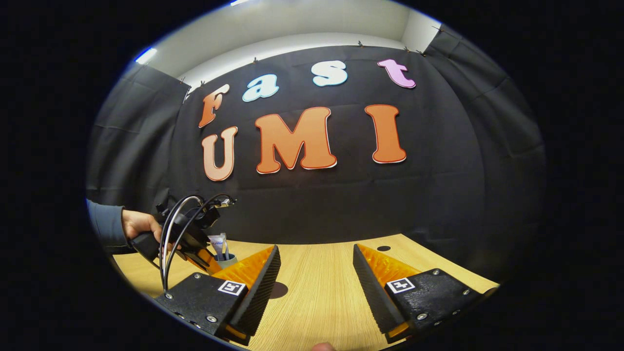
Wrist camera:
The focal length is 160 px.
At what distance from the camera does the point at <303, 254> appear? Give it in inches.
Around 23.4in.
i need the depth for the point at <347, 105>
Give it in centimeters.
Around 65.0cm.
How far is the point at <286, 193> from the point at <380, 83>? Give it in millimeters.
Around 806mm.
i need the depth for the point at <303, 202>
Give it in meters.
Around 0.690m.
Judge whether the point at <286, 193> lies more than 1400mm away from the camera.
No.
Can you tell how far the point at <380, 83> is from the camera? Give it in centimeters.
Around 61.9cm.
